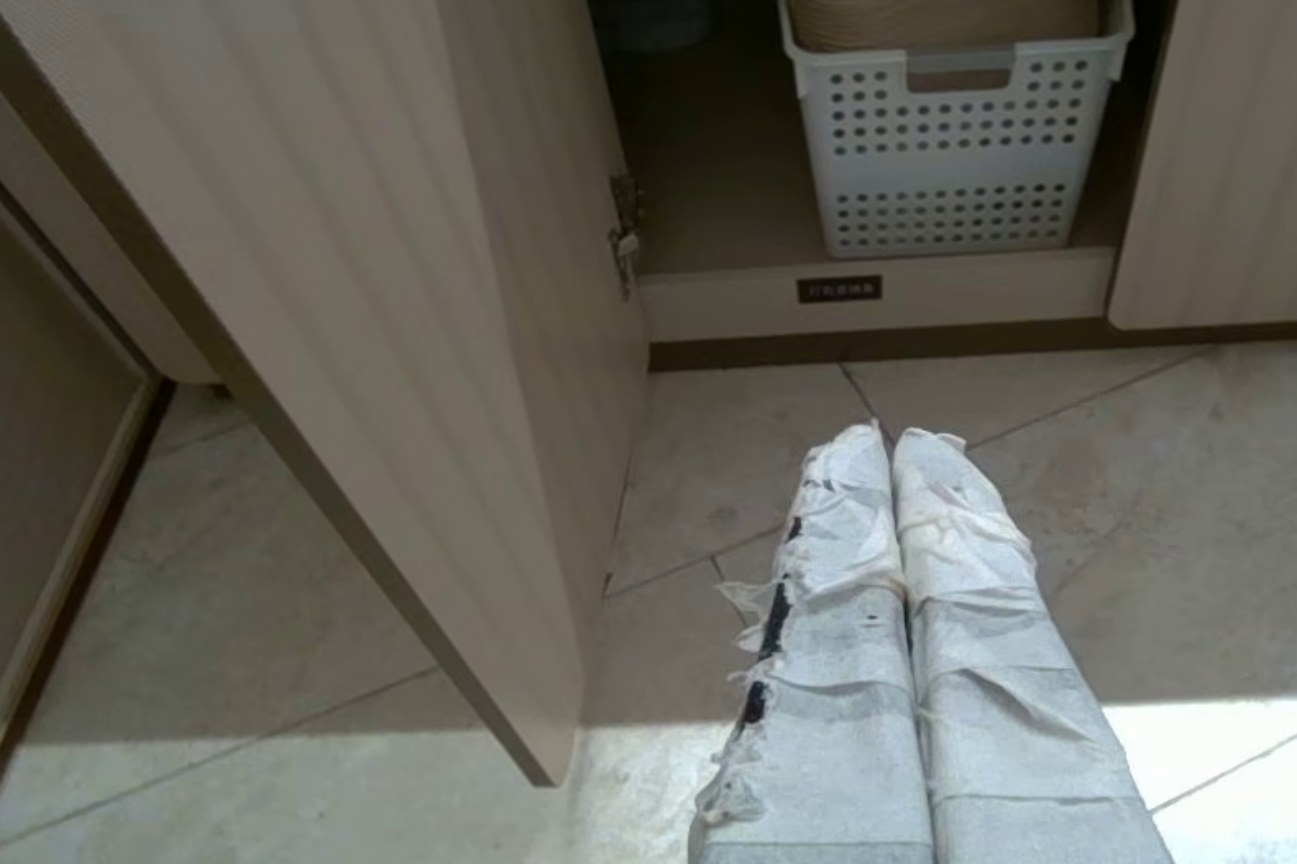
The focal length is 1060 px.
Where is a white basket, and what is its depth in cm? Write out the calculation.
Position in the image: (948, 168)
Endpoints: (808, 137), (1106, 94)
Span in pixels = sqrt((1106 - 808)^2 + (137 - 94)^2) = 301 px
Real span ≈ 23.0 cm
Depth = focal length * real span / span in pixels = 1060 * 23.0 / 301 = 81.0 cm
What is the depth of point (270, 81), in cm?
38.1
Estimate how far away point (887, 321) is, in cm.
93.0
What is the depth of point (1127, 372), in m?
0.949
